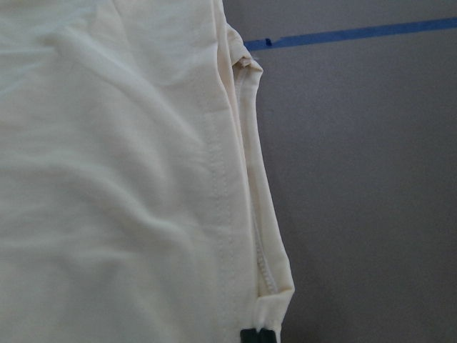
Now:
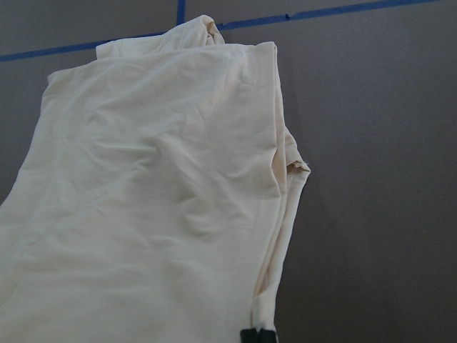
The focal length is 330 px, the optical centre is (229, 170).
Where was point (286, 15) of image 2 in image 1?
[267, 40]
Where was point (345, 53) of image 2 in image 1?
[362, 99]
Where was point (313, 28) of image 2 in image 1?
[309, 61]
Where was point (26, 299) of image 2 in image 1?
out of view
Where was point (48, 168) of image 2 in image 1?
out of view
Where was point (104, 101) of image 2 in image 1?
out of view
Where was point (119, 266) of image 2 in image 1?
out of view
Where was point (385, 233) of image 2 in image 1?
out of view
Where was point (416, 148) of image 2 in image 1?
out of view
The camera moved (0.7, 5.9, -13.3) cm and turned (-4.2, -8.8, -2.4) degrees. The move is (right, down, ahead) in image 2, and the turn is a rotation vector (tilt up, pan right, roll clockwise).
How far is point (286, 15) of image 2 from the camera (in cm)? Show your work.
In image 1: (267, 40)
Lens distortion: small
Corrected for the turn = (267, 40) rotated by (4.2, 8.8, 2.4) degrees = (328, 9)
Shift in x = 328 - 286 = 42 px
Pixels from centre = 328 - 229 = 99 px
Depth = (focal length · move right - pixels from centre · move ahead) / shift = (330 · 0.7 - 99 · (-13.3)) / 42 = (231 - (-1316.7)) / 42 = 1547.7 / 42 = 36.9 cm
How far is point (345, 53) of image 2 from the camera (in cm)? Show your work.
In image 1: (362, 99)
Lens distortion: small
Corrected for the turn = (362, 99) rotated by (4.2, 8.8, 2.4) degrees = (432, 74)
Shift in x = 432 - 345 = 87 px
Pixels from centre = 432 - 229 = 203 px
Depth = (focal length · move right - pixels from centre · move ahead) / shift = (330 · 0.7 - 203 · (-13.3)) / 87 = (231 - (-2699.9)) / 87 = 2930.9 / 87 = 33.7 cm
